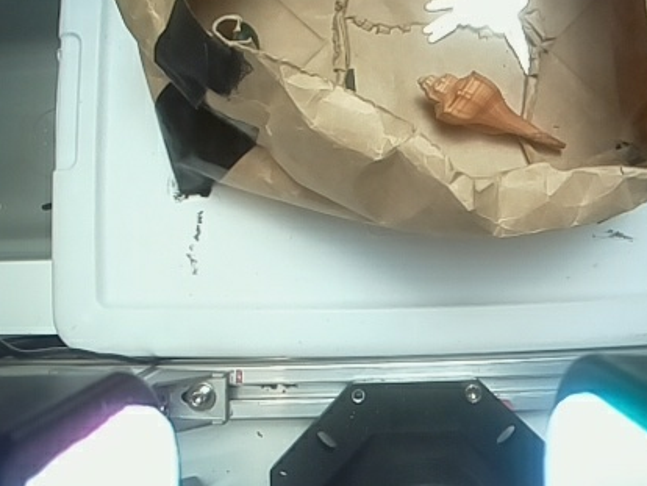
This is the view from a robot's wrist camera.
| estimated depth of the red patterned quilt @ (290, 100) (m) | not in this picture |
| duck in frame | nope |
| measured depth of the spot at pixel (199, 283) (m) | 0.30 |
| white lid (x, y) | (386, 283) |
